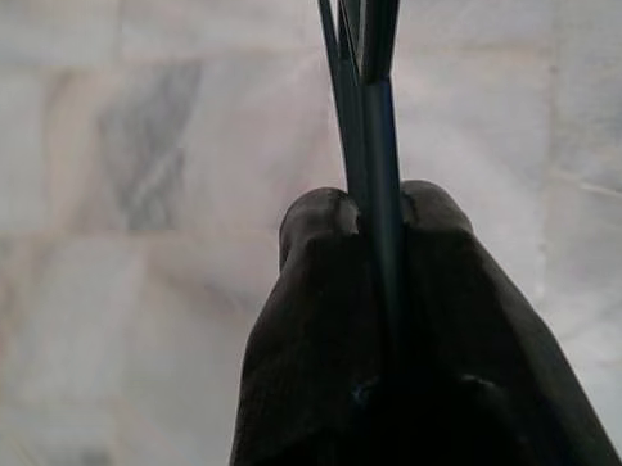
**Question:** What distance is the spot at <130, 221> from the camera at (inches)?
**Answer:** Roughly 28.7 inches from the viewpoint.

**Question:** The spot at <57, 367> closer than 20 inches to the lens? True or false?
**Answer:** false

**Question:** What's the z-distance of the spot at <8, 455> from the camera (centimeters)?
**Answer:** About 74.2 centimeters from the camera.

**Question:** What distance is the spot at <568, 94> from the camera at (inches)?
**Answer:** Around 24.9 inches.

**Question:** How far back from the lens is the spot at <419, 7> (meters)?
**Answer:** Close to 0.687 meters.

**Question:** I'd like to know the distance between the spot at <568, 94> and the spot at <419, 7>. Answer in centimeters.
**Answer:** Straight line: 22.3 centimeters.

